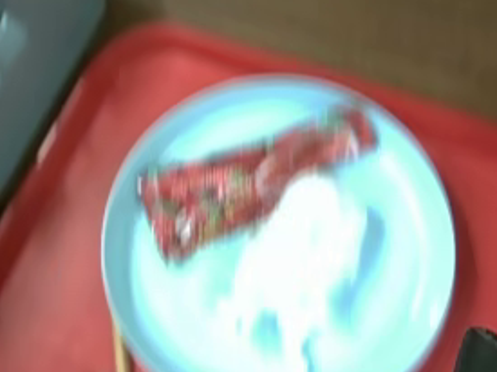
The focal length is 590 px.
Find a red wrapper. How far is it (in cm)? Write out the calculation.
Position in the image: (206, 197)
Opposite edges: (151, 221), (372, 132)
Size in the image = sqrt((372 - 151)**2 + (221 - 132)**2) = 238 px
Physical size ~ 13.3 cm
Depth = focal length * physical size / size in the image = 590 * 13.3 / 238 = 33.0 cm
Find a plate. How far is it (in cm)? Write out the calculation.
Position in the image: (367, 356)
Opposite edges: (102, 254), (454, 254)
Size in the image = 454 - 102 = 352 px
Physical size ~ 18.3 cm
Depth = focal length * physical size / size in the image = 590 * 18.3 / 352 = 30.7 cm
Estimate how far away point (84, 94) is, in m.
0.381
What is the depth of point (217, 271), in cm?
32.3
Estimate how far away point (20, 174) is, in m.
0.389
